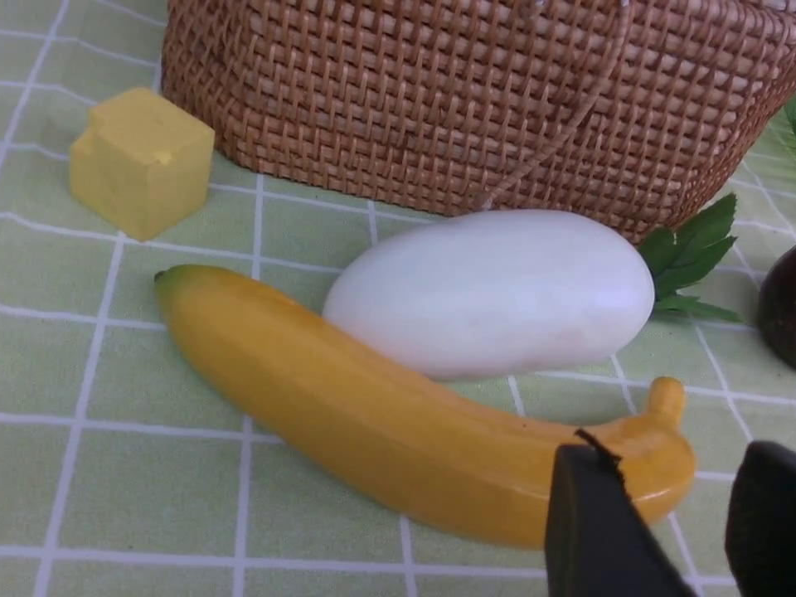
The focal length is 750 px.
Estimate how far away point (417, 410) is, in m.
0.218
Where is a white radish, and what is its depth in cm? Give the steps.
Pixel: (492, 291)
Edges: (477, 213), (496, 375)
Apparent span = √((496 − 477)² + (375 − 213)²) = 163 px
True span ≈ 5.9 cm
Distance = focal length × true span / apparent span = 750 × 5.9 / 163 = 27.1 cm
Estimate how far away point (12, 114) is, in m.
0.311
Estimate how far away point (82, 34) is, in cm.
36.2
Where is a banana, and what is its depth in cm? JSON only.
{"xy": [343, 407], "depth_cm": 21.6}
